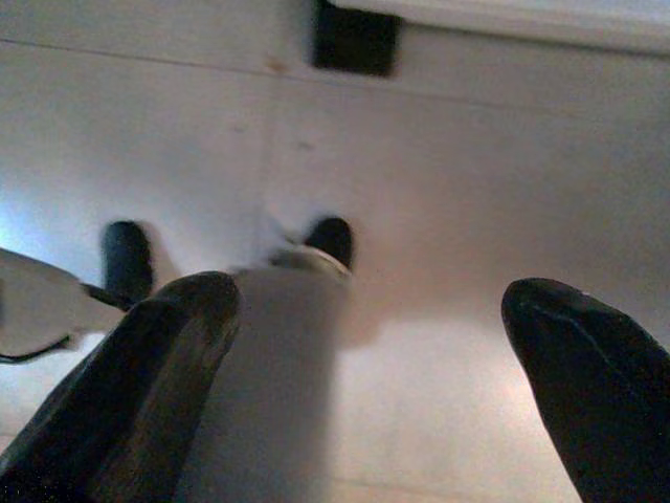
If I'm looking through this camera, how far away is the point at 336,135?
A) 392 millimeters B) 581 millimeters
B
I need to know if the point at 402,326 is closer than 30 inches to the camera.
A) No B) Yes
B
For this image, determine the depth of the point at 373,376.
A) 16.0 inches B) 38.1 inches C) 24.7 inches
C
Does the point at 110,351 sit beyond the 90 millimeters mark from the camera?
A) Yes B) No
B
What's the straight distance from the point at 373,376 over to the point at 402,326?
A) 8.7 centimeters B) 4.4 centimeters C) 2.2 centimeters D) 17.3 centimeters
A
